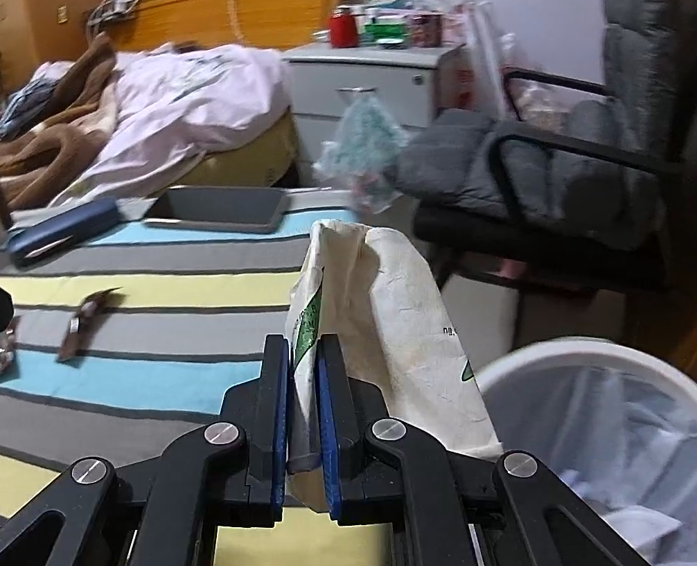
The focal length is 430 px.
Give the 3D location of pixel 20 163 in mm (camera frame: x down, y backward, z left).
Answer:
(-259, -726, 735)

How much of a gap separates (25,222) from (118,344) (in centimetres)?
31.4

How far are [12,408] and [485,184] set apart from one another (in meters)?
0.63

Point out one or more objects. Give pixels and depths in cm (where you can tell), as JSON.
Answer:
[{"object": "crumpled white paper bag", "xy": [395, 325], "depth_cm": 13.2}, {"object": "white trash bin", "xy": [672, 380]}]

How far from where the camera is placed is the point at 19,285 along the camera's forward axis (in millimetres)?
345

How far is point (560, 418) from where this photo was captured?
0.29 meters

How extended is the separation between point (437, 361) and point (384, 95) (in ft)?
2.89

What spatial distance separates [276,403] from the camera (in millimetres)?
89

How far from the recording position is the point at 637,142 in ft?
1.48

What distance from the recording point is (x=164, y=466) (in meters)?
0.07

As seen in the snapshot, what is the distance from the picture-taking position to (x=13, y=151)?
2.785 ft

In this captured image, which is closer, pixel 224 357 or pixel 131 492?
pixel 131 492

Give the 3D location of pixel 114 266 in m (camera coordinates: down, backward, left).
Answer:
(-0.013, -0.372, 0.226)

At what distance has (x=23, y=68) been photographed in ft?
5.07

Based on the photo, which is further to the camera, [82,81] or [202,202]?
[82,81]

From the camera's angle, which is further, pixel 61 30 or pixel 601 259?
pixel 61 30

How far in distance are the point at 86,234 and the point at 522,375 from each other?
446mm

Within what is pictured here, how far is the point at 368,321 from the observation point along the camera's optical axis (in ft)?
0.44
